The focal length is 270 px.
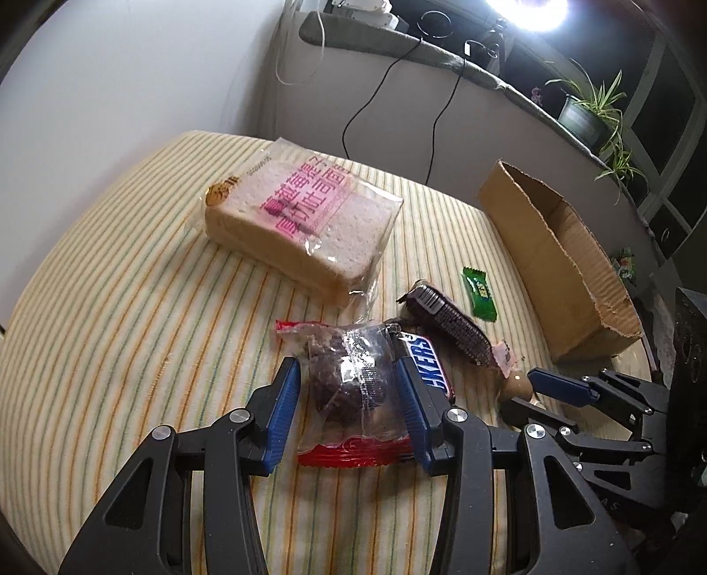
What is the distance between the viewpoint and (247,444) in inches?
2.70

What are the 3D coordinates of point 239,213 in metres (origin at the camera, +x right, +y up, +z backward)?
(-0.061, 0.045, -0.139)

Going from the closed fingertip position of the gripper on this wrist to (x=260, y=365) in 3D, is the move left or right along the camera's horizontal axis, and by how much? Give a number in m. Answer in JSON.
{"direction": "left", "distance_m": 0.043}

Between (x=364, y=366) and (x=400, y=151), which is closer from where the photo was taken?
(x=364, y=366)

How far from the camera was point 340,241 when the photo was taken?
151mm

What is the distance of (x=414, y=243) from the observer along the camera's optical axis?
0.713 ft

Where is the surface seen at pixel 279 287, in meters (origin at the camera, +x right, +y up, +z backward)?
(-0.040, 0.004, -0.155)

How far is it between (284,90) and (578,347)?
646 mm

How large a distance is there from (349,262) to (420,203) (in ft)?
0.51

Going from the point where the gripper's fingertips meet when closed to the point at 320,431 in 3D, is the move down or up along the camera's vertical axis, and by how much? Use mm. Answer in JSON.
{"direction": "down", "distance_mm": 20}

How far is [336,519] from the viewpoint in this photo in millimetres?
88

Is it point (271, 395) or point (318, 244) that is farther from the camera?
point (318, 244)

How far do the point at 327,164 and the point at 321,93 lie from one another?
43.3cm

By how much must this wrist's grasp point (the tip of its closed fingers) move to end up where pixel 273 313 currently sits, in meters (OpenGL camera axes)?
(-0.040, 0.024, -0.014)

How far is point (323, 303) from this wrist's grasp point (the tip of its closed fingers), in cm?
4.1

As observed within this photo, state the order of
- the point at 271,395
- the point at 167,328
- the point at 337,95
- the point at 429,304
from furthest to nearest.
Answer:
1. the point at 337,95
2. the point at 429,304
3. the point at 167,328
4. the point at 271,395

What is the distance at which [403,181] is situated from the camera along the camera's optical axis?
281mm

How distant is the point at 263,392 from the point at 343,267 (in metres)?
0.08

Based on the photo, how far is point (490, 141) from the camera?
48.2 centimetres

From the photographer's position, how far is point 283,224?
0.14 m

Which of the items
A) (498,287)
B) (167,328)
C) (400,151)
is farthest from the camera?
(400,151)

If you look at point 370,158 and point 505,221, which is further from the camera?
point 370,158

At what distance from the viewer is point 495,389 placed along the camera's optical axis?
15.3 cm

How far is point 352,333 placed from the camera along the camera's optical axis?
0.386ft

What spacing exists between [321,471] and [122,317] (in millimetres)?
132

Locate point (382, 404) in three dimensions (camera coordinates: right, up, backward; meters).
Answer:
(0.014, -0.045, -0.102)

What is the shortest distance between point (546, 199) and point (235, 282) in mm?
441
